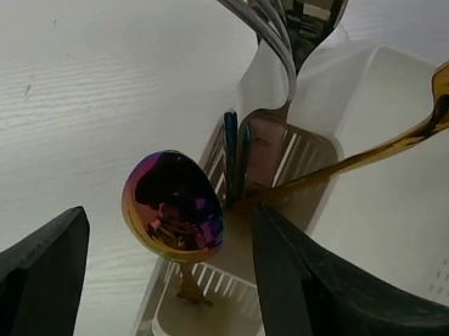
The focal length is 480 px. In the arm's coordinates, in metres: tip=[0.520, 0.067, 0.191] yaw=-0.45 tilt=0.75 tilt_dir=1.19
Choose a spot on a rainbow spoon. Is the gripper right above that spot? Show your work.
Rainbow spoon: at (173, 206)
Where the gripper would land: (168, 215)
Offset right in the image: about 0.001 m
Offset up in the image: about 0.003 m
Image right, in the arm's axes = (cos(yaw), sin(yaw)) = (cos(-0.45), sin(-0.45)) = (0.900, -0.435)
Image up, in the arm's axes = (-sin(yaw), cos(yaw)) = (0.435, 0.900)
Move = offset right * image right + offset up * image up = 0.001 * (0.900, -0.435) + 0.003 * (0.435, 0.900) = (0.002, 0.002) m
New position = tip + move = (0.520, 0.067) + (0.002, 0.002) = (0.522, 0.069) m
Length of the move = sqrt(0.002^2 + 0.002^2) = 0.003 m
Lined up (within 0.02 m)? 0.003 < 0.02, so yes
